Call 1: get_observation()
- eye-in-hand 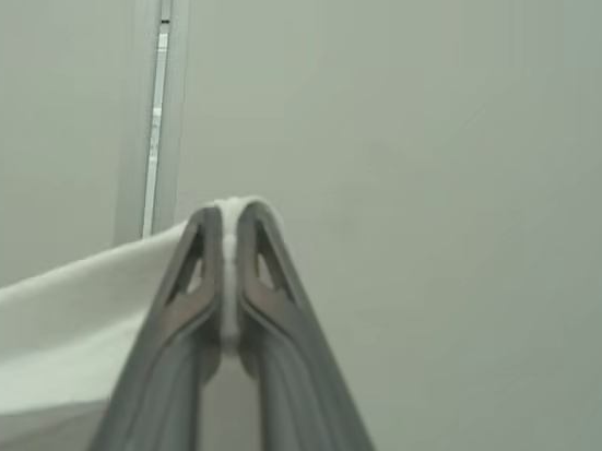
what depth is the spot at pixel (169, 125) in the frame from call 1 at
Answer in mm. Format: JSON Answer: {"answer_mm": 557}
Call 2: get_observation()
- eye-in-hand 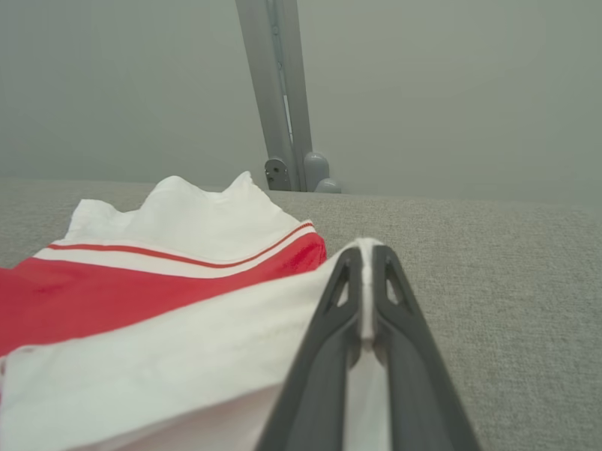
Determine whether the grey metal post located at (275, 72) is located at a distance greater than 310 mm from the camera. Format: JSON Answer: {"answer": true}
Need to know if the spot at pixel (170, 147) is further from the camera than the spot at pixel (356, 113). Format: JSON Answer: {"answer": true}
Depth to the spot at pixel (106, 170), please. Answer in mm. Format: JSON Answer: {"answer_mm": 655}
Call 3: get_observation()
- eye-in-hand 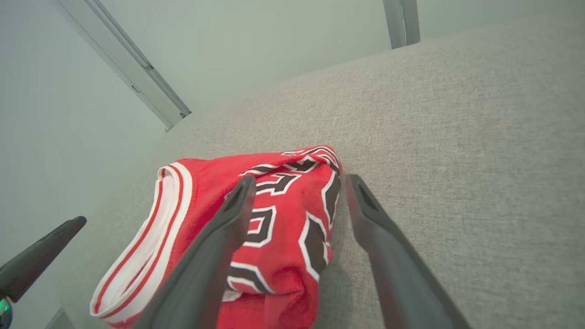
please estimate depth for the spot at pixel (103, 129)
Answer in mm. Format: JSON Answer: {"answer_mm": 801}
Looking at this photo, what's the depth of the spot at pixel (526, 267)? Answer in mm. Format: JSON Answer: {"answer_mm": 102}
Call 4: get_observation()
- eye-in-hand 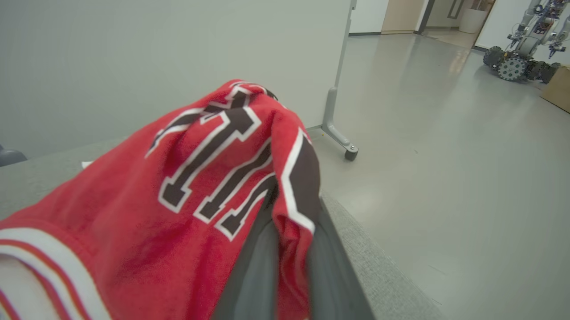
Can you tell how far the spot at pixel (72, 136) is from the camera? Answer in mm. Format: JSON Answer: {"answer_mm": 504}
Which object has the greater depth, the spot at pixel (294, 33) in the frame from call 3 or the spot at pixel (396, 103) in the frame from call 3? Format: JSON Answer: {"answer": "spot at pixel (294, 33) in the frame from call 3"}
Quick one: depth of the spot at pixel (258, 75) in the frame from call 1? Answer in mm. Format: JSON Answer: {"answer_mm": 559}
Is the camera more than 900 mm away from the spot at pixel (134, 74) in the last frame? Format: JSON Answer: {"answer": false}
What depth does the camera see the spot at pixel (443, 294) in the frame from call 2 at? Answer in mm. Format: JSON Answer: {"answer_mm": 179}
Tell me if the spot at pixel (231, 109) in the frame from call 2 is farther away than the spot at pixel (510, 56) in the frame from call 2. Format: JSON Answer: {"answer": true}
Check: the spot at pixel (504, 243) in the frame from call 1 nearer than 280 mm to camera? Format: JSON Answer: {"answer": false}
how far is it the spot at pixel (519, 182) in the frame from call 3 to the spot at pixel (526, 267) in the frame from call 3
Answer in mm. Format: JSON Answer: {"answer_mm": 50}
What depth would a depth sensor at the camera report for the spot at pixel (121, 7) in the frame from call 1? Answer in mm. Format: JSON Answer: {"answer_mm": 569}
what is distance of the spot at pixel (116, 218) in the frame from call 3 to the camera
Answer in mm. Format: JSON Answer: {"answer_mm": 321}
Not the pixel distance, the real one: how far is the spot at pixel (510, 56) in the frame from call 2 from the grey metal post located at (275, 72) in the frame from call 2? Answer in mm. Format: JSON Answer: {"answer_mm": 287}
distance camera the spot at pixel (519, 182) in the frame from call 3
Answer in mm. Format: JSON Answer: {"answer_mm": 126}
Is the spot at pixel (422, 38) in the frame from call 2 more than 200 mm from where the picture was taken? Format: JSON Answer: {"answer": true}
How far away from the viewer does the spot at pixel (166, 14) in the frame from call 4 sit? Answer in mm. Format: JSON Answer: {"answer_mm": 437}
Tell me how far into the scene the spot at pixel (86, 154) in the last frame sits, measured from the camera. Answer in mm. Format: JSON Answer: {"answer_mm": 284}
